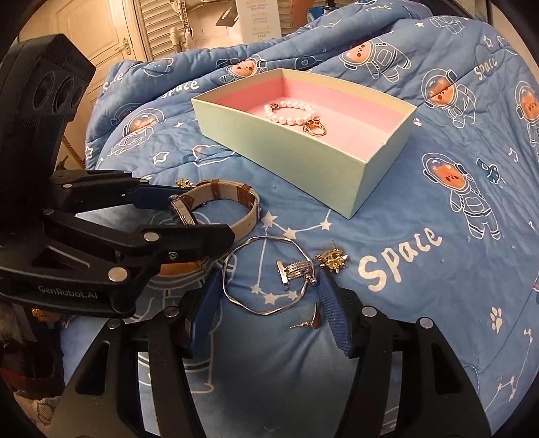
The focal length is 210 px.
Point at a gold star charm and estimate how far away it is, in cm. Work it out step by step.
Location: (332, 259)
Edge pixels: (324, 251), (341, 268)
Size in pixels = sqrt((341 - 324)^2 + (268 - 251)^2) = 24 px
True size ≈ 1.4 cm
Distance = focal length * true size / size in pixels = 210 * 1.4 / 24 = 12.2 cm
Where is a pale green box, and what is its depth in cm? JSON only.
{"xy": [339, 180], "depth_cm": 11.9}
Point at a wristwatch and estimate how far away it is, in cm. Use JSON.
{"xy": [208, 190], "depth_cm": 15.1}
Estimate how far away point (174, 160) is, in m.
0.197
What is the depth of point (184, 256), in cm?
9.3
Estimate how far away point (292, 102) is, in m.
0.248
